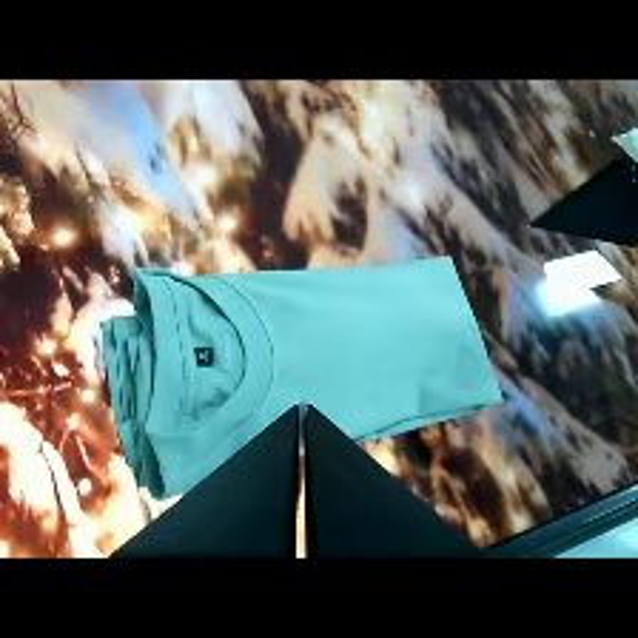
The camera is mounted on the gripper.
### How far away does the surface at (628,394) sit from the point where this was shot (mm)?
682 millimetres.

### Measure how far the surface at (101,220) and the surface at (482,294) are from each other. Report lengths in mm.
361 millimetres.

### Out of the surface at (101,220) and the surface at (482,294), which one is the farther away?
The surface at (482,294).

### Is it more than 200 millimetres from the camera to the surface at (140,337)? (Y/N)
Y.

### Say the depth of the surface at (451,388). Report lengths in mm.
616 millimetres.

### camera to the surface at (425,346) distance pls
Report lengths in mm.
618 millimetres.

